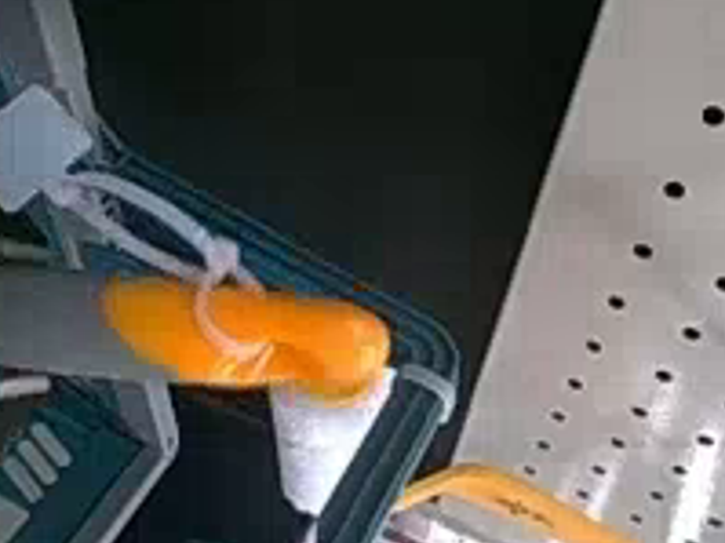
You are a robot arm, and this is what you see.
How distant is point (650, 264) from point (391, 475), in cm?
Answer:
That's roughly 11.6 cm.
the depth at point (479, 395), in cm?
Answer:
37.5 cm from the camera.
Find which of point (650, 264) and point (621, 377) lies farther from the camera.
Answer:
Point (621, 377) is further.
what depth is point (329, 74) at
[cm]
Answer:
It's about 30.4 cm away.
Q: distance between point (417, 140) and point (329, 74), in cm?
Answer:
I'd say 4.1 cm.
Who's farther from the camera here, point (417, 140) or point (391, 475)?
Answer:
Point (417, 140), I'd say.
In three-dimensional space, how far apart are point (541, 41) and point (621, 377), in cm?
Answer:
That's roughly 14.1 cm.
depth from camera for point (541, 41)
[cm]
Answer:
That's 25.1 cm.
